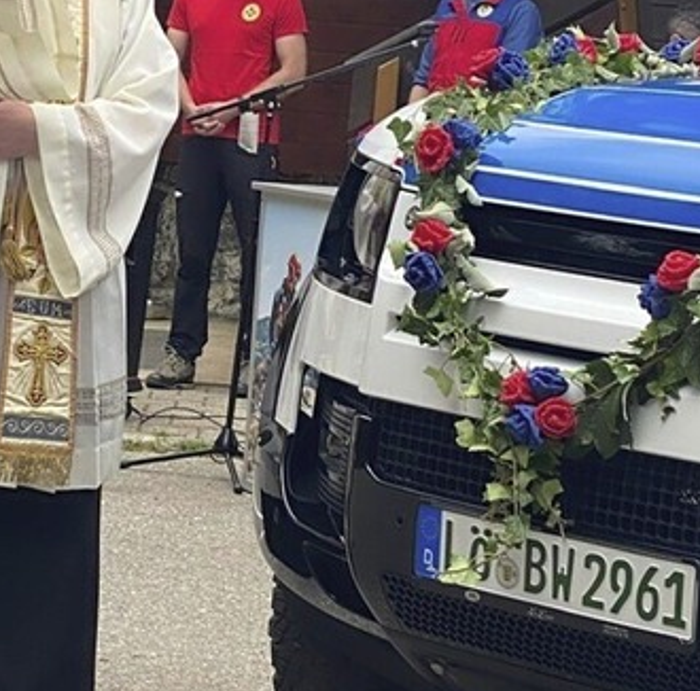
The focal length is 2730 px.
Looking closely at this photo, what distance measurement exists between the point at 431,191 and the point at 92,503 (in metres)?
1.26

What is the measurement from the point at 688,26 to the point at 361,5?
441 centimetres

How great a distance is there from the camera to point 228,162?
10455 millimetres

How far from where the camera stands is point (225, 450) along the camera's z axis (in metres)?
8.69

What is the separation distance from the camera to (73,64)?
4875mm

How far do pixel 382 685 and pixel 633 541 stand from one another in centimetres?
102

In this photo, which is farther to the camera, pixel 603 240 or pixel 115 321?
pixel 115 321

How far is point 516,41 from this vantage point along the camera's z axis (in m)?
9.72

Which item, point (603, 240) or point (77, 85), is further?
point (77, 85)

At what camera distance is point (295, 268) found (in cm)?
773

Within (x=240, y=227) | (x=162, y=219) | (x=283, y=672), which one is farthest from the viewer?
(x=162, y=219)

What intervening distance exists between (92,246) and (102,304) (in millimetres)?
133

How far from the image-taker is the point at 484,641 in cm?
389

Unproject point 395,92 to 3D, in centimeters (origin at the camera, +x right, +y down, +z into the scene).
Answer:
(21, -114, 1228)

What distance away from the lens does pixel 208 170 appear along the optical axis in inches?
413

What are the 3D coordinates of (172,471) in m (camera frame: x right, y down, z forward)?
(-0.57, 0.41, 8.77)

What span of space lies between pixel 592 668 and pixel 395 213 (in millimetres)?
789

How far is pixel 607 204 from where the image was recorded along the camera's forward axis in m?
3.80

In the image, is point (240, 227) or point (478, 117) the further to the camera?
point (240, 227)

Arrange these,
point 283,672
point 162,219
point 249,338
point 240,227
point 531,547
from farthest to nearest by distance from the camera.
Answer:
point 162,219, point 240,227, point 249,338, point 283,672, point 531,547

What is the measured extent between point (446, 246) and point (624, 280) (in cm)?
28

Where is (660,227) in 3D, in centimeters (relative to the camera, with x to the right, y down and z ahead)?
(43, -16, 375)

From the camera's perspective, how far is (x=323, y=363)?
4.19 metres
